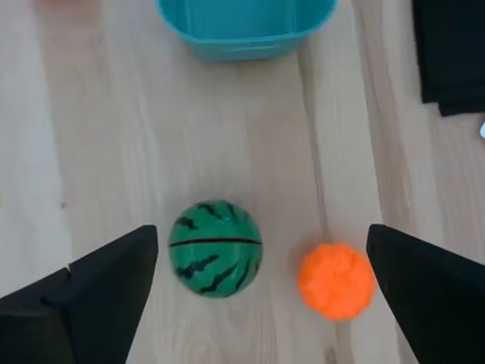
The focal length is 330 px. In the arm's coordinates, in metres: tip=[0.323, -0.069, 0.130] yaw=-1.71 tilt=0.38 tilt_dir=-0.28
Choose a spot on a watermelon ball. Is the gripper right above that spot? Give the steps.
Watermelon ball: at (216, 249)
Spot straight below the gripper: (244, 221)
Error right in the picture ≈ -0.017 m
Error up in the picture ≈ -0.015 m
Picture right, in the arm's axes = (cos(yaw), sin(yaw)) = (cos(-1.71), sin(-1.71)) = (-0.139, -0.990)
Picture up, in the arm's axes = (-sin(yaw), cos(yaw)) = (0.990, -0.139)
Move = error right × picture right + error up × picture up = -0.017 × (-0.139, -0.990) + (-0.015) × (0.990, -0.139) = (-0.012, 0.019) m
Goal = tip + move = (0.323, -0.069) + (-0.012, 0.019) = (0.311, -0.050) m
Length of the move = √((-0.012)² + 0.019²) = 0.022 m
Lined up (within 0.02 m)? 0.022 ≥ 0.02, so no
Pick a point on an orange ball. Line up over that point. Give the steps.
Orange ball: at (336, 280)
Spot straight below the gripper: (244, 221)
Error right in the picture ≈ 0.060 m
Error up in the picture ≈ -0.039 m
Picture right, in the arm's axes = (cos(yaw), sin(yaw)) = (cos(-1.71), sin(-1.71)) = (-0.139, -0.990)
Picture up, in the arm's axes = (-sin(yaw), cos(yaw)) = (0.990, -0.139)
Move = error right × picture right + error up × picture up = 0.060 × (-0.139, -0.990) + (-0.039) × (0.990, -0.139) = (-0.047, -0.054) m
Goal = tip + move = (0.323, -0.069) + (-0.047, -0.054) = (0.276, -0.123) m
Length of the move = √((-0.047)² + (-0.054)²) = 0.072 m
Already lined up (within 0.02 m)? 0.072 ≥ 0.02, so no
